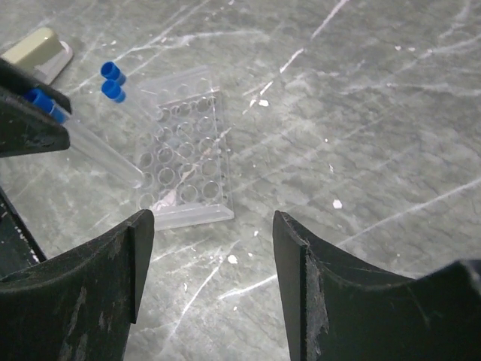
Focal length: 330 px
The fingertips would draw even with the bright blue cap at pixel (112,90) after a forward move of 0.127 meters.
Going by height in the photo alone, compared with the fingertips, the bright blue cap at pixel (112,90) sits higher.
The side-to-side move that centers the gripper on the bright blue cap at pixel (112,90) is 0.080 meters to the left.
